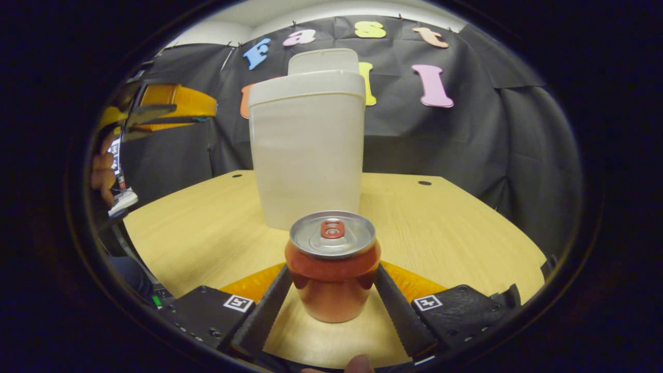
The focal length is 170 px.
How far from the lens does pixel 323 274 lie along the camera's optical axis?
0.291ft

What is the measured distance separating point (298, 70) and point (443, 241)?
571 mm

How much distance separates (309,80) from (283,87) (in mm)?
41

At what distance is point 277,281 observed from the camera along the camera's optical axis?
0.329ft

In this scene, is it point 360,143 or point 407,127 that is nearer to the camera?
point 360,143

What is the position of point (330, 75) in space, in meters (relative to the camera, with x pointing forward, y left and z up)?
(0.179, 0.004, 0.186)

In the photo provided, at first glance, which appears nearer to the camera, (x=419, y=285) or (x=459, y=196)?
(x=419, y=285)

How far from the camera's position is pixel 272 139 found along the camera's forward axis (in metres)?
0.23

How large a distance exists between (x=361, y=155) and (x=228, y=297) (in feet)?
0.85

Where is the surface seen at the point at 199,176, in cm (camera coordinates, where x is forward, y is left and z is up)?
(87.4, 94.3, 11.9)

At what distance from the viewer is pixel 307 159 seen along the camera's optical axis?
0.24 metres

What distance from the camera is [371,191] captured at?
1.662 feet

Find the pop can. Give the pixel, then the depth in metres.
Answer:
(332, 264), 0.090 metres

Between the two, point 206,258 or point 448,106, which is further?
point 448,106

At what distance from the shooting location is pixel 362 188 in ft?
1.75

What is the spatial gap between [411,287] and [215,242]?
31.0 cm

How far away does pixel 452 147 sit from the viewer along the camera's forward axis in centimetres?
61.1

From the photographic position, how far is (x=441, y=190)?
1.605ft
